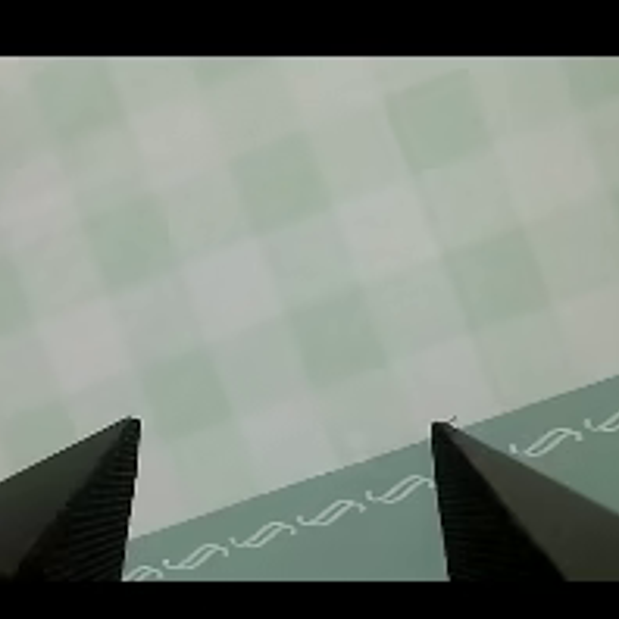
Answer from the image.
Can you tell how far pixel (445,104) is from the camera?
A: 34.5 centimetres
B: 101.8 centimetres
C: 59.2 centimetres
A
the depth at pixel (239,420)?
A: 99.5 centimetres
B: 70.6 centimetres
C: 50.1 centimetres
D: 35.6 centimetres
D
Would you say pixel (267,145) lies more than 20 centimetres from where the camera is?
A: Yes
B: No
A
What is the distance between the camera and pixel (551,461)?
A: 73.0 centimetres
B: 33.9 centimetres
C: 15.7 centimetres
B
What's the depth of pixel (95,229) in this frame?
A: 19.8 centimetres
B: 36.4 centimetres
B
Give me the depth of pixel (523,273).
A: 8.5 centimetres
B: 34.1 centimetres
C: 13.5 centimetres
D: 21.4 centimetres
B
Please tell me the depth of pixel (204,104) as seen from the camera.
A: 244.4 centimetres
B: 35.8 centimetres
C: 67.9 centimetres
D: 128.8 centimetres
B
